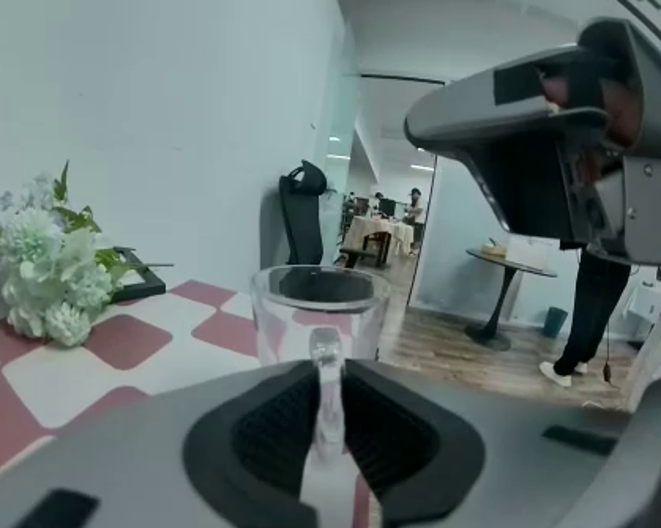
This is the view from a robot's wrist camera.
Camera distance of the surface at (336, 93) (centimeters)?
157.7

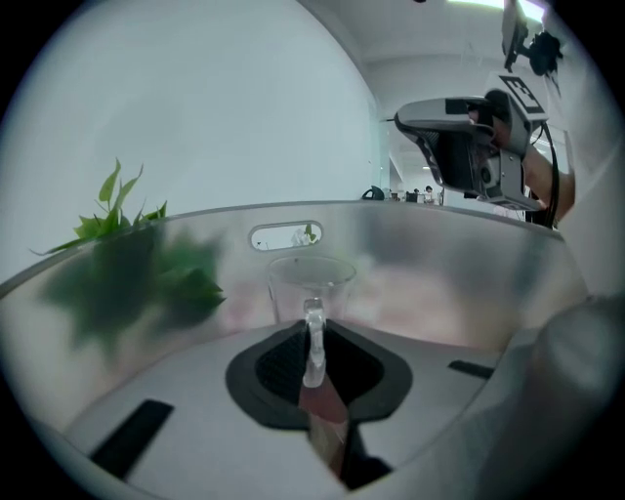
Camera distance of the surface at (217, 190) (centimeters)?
36.1

